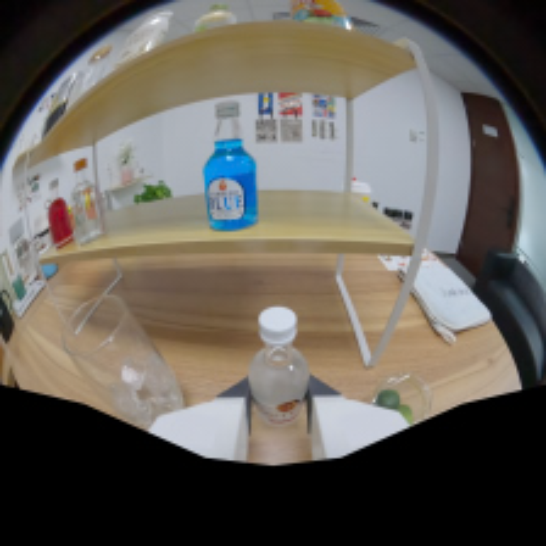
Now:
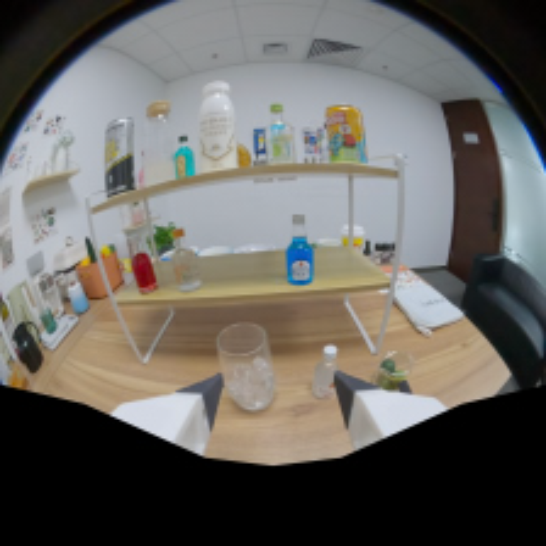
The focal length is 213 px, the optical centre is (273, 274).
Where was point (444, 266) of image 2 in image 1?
[454, 255]
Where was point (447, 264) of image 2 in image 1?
[456, 253]
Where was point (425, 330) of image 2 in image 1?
[446, 332]
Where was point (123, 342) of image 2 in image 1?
[67, 308]
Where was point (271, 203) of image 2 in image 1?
[274, 165]
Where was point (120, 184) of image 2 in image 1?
[49, 129]
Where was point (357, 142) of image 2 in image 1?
[333, 17]
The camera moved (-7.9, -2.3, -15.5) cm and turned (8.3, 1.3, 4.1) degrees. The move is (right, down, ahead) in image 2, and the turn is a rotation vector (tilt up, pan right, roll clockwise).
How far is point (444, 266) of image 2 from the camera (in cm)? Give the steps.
Match in image 1: (454, 255)
Lens distortion: too large to triangulate
Depth by eye ≈ 232.7 cm
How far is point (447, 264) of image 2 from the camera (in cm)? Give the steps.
Match in image 1: (456, 253)
Lens distortion: too large to triangulate
Depth by eye ≈ 226.7 cm
